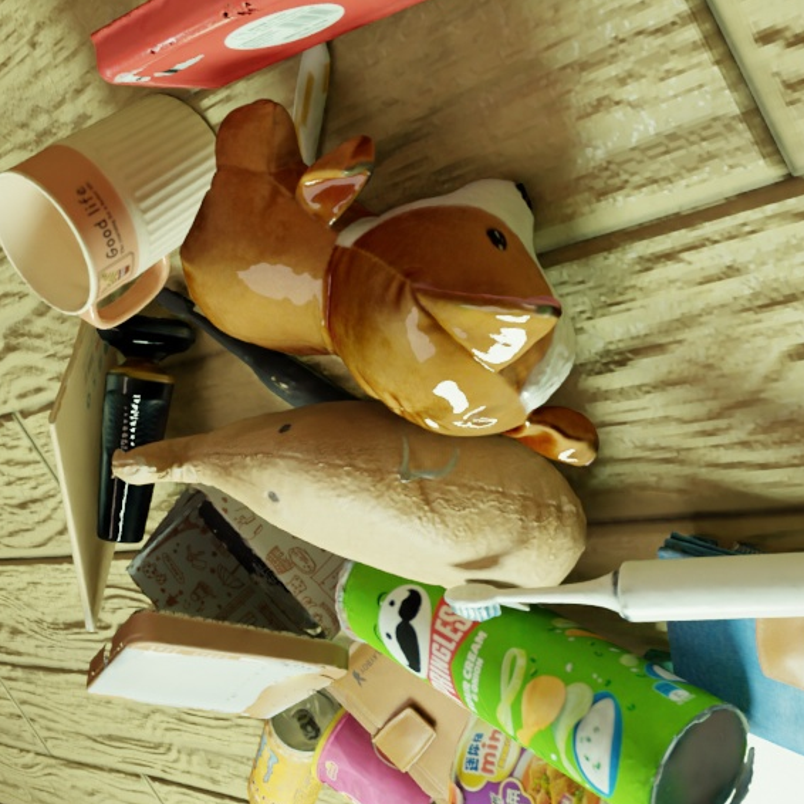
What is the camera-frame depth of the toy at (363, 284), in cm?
57.3
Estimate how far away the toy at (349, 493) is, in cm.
62.3
